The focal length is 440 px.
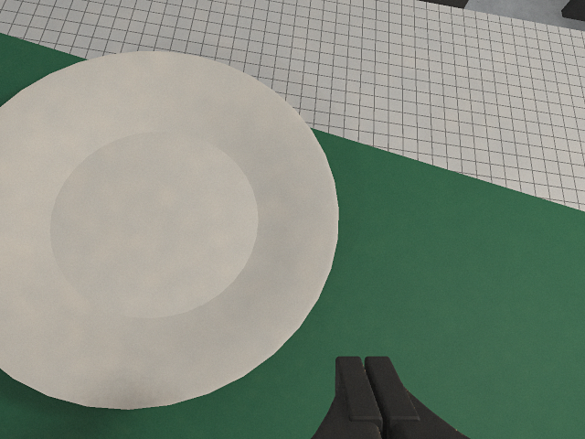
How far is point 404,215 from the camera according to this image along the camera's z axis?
269mm

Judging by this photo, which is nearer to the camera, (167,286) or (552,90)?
(167,286)

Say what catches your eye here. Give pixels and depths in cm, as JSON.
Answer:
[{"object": "plate", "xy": [155, 229], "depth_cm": 24.0}]

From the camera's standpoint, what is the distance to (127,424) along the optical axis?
207 mm

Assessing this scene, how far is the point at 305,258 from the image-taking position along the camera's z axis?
230 millimetres

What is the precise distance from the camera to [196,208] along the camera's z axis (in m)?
0.248

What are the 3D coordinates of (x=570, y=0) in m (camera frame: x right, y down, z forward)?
(0.999, -0.786, 1.586)

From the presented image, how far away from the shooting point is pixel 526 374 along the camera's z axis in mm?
242

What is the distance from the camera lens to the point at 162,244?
237mm

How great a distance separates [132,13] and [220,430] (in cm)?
26.6

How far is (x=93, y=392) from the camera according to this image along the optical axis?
0.190m

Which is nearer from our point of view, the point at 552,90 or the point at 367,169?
the point at 367,169

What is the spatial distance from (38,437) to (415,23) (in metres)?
0.347

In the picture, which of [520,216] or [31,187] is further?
[520,216]

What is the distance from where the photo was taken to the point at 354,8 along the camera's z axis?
1.078 ft

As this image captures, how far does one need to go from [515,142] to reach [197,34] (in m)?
0.228

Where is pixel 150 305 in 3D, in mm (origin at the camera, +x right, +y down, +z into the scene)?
(-72, 43, 225)

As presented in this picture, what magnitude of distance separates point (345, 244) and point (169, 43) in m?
0.177
